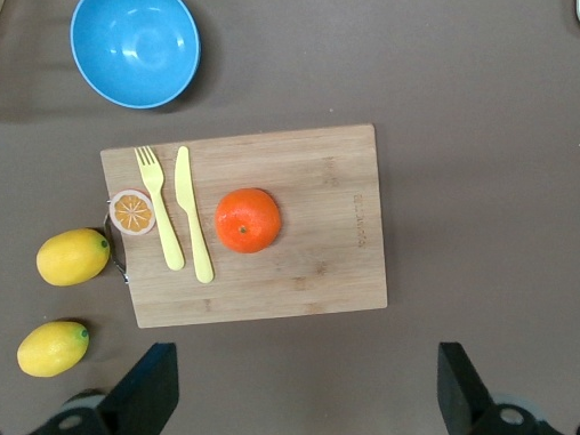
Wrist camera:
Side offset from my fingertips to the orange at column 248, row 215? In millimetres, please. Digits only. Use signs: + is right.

-89

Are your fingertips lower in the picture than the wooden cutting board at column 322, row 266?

yes

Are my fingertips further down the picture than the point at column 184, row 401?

no

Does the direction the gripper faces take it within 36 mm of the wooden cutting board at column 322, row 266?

no

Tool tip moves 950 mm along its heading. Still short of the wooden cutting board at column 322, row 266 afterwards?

no

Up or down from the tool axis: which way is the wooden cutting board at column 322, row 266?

down

